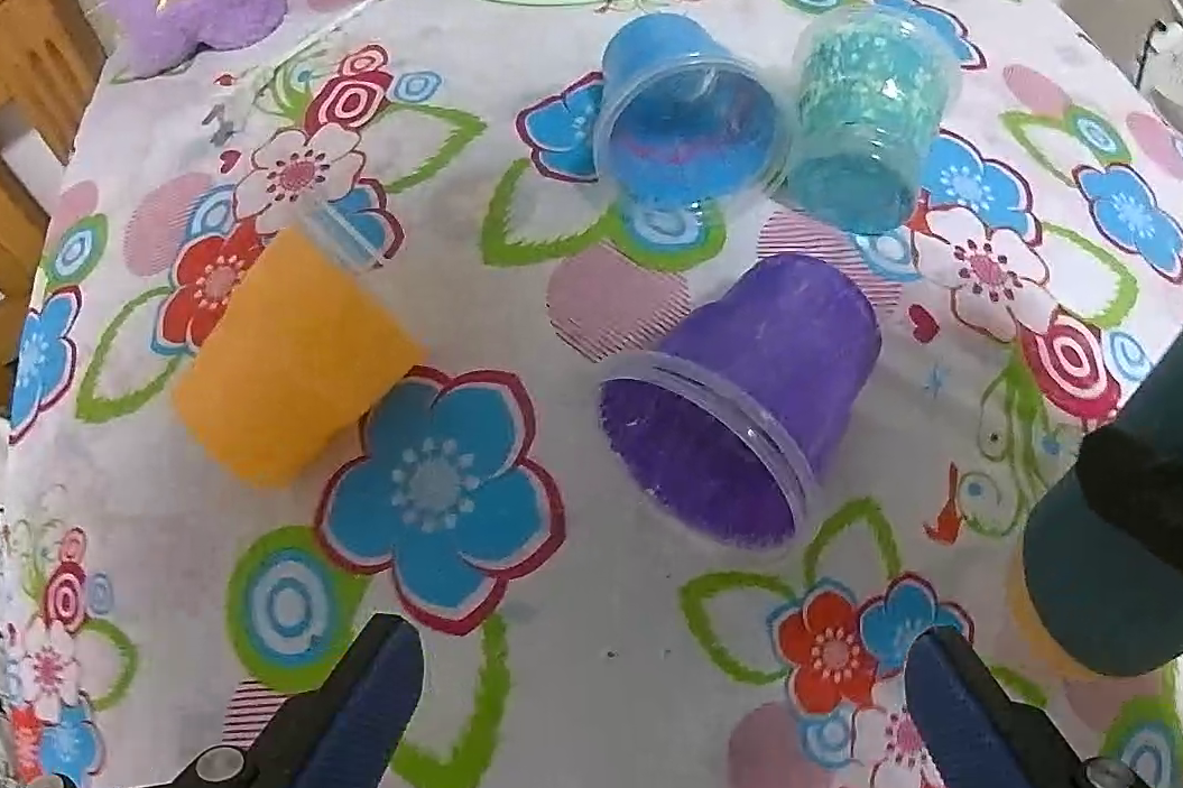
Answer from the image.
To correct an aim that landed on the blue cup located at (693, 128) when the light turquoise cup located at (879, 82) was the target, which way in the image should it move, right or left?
right
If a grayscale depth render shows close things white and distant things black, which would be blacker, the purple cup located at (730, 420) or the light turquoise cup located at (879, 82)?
the light turquoise cup
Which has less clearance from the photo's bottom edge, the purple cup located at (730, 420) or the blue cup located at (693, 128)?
the purple cup
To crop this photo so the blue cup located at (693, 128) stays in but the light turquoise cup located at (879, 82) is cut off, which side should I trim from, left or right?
right
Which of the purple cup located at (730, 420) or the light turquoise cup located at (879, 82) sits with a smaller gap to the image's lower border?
the purple cup
